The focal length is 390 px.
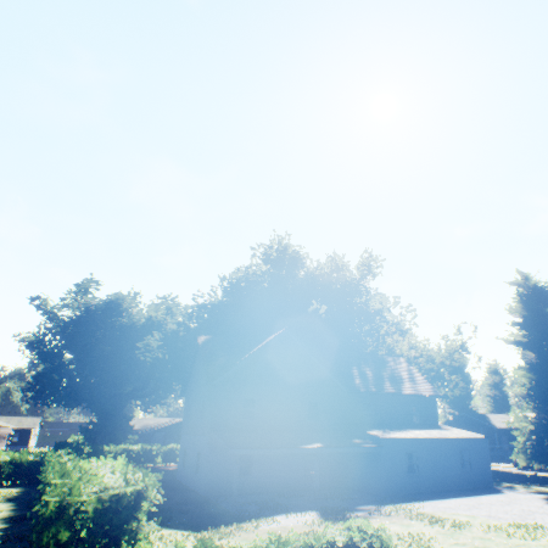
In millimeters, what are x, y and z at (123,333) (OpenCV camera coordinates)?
(-23357, 9949, 64441)

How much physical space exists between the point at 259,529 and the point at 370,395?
1758 cm

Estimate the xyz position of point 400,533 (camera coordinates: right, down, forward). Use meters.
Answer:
(4.96, 10.31, 14.19)

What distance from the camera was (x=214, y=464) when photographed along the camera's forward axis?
81.9ft

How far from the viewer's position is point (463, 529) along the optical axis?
47.9 ft

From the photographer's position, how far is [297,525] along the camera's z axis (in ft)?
52.5

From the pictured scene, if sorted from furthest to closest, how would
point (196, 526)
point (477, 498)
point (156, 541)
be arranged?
1. point (477, 498)
2. point (196, 526)
3. point (156, 541)

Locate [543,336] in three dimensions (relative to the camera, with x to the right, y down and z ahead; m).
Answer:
(20.20, 4.86, 26.72)

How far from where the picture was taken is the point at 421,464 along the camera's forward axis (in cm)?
2480

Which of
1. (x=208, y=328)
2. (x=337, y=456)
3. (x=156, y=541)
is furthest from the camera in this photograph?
(x=208, y=328)

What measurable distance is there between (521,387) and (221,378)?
22.8 metres

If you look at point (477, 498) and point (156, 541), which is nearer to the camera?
point (156, 541)

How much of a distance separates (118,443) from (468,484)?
58.8m

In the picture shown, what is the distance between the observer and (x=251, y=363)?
1110 inches

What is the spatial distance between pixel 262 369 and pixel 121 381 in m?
46.0

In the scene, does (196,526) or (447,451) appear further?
(447,451)

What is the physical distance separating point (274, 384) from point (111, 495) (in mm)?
21042

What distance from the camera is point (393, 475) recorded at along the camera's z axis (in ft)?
78.0

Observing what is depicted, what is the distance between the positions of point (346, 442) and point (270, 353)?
843 centimetres

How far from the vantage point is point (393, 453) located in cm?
2432

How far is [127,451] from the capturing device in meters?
46.2

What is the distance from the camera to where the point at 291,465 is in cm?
2662

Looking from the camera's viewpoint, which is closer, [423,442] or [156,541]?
[156,541]
